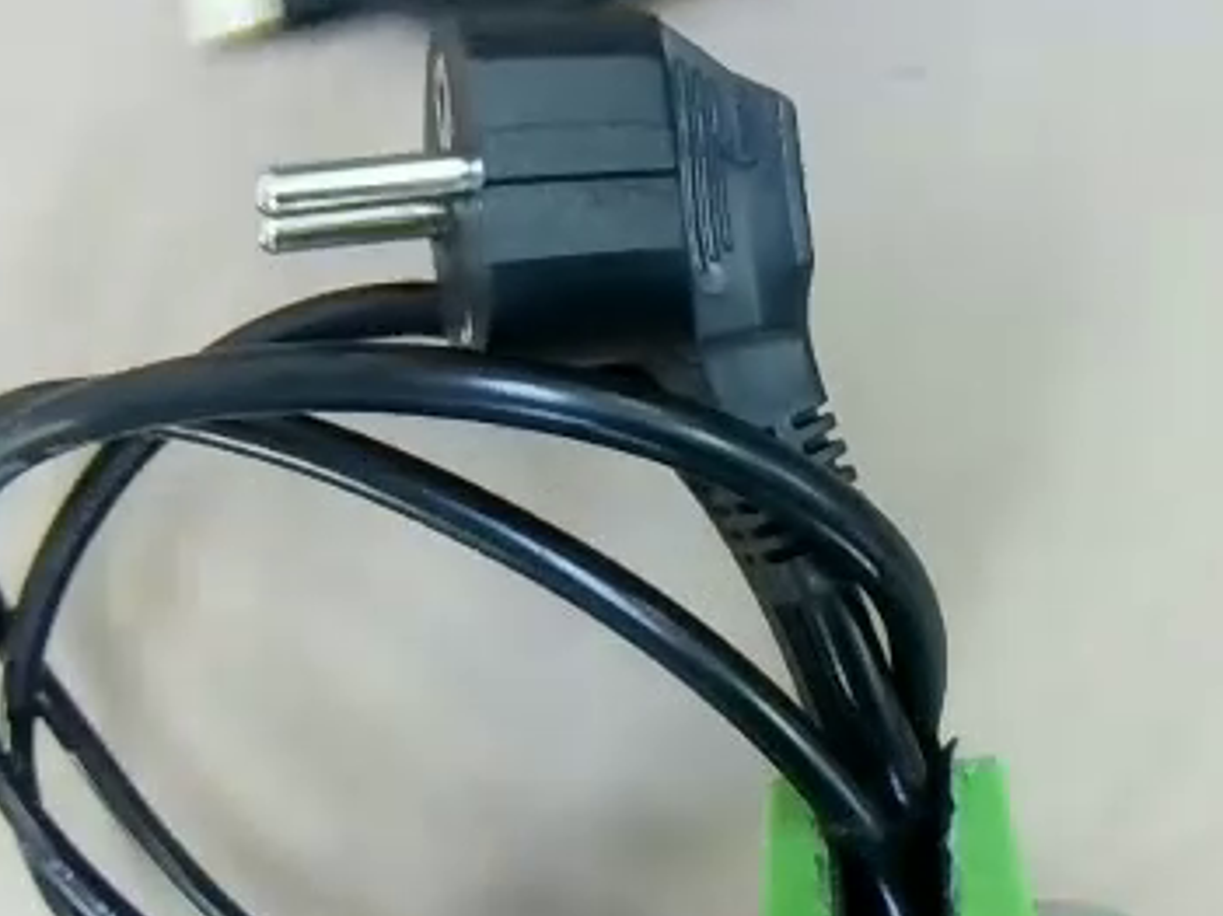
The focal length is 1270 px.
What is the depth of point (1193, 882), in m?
0.21
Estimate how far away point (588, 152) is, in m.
0.11
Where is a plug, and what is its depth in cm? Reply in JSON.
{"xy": [606, 183], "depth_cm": 11.0}
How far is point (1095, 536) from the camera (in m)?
0.18
